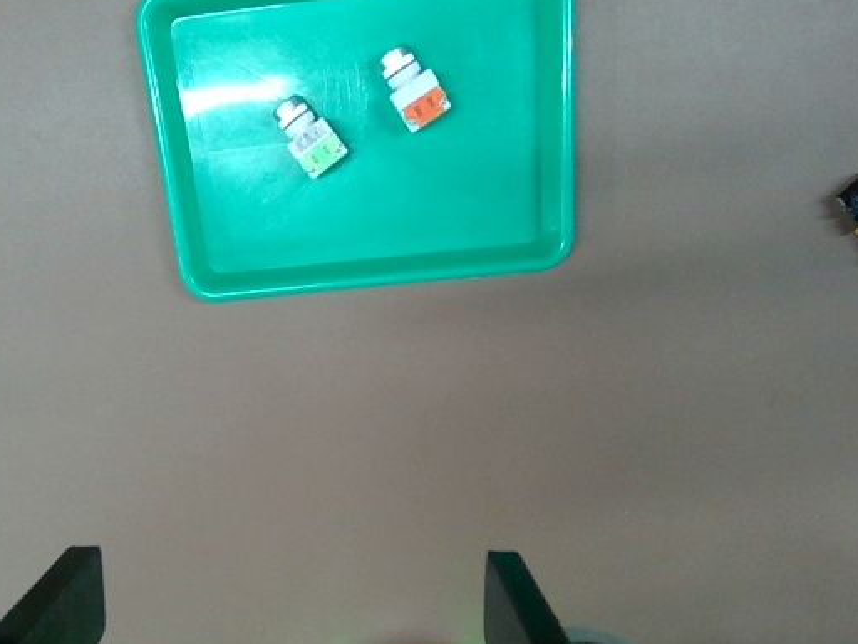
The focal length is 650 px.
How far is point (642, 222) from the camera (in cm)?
56.2
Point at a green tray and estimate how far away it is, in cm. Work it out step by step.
Pixel: (461, 198)
Edges: (160, 148), (570, 99)
Size in pixels = √((570 − 160)² + (148 − 99)²) = 413 px
True size ≈ 33.3 cm
Depth = focal length × true size ÷ size in pixels = 650 × 33.3 ÷ 413 = 52.4 cm
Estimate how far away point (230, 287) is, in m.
0.57
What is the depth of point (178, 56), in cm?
53.2
